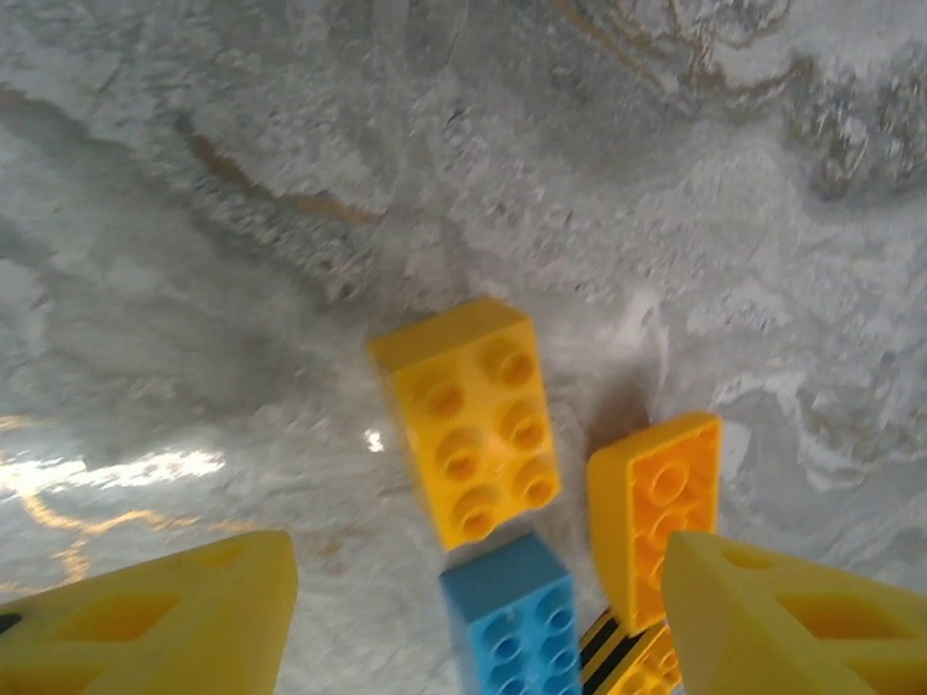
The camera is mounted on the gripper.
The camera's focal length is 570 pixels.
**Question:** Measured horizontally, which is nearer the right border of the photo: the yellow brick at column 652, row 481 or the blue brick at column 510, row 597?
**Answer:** the yellow brick

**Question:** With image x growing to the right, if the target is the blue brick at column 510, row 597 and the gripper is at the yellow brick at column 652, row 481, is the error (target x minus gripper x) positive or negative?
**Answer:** negative

